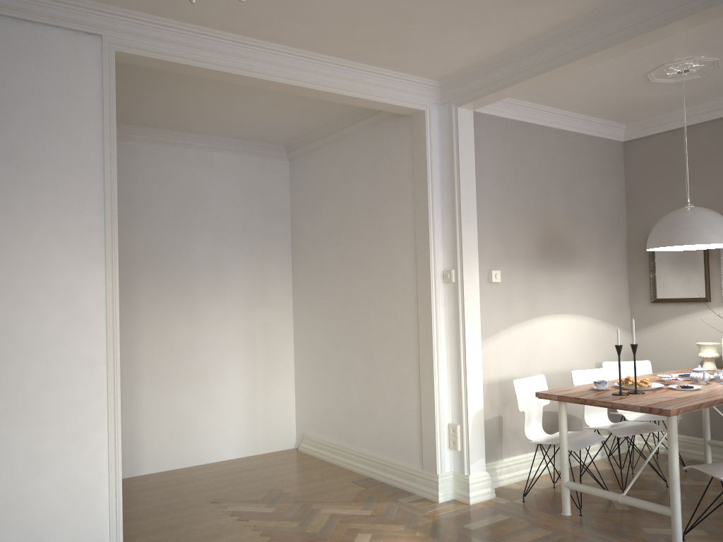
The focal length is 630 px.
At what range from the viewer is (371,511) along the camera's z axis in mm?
3973

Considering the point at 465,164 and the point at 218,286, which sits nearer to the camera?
the point at 465,164

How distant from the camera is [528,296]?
4728 mm

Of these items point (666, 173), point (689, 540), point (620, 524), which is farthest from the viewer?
point (666, 173)

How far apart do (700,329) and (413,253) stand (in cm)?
248

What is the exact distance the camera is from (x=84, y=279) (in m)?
2.98

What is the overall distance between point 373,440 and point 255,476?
3.21 feet

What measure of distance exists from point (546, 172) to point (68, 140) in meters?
3.45

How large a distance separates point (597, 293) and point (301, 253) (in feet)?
8.48

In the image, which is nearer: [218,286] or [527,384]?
[527,384]

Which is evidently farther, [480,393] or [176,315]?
[176,315]

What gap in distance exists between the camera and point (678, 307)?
5.11 metres

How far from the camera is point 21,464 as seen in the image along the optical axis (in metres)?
2.79

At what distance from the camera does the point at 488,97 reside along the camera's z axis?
13.1ft

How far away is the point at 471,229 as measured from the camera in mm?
4210

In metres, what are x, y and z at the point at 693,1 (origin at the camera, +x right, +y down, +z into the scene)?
(1.52, -1.28, 2.87)

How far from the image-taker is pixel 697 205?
4.98 metres

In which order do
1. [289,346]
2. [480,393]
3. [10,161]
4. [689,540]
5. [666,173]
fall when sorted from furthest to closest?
1. [289,346]
2. [666,173]
3. [480,393]
4. [689,540]
5. [10,161]

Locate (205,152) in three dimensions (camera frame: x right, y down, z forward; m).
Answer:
(-1.35, -1.11, 5.41)

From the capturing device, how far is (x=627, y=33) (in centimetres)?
315

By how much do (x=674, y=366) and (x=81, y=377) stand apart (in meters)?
4.47

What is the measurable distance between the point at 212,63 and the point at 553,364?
3.29m

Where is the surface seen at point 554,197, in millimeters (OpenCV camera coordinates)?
(1527, -656, 4951)
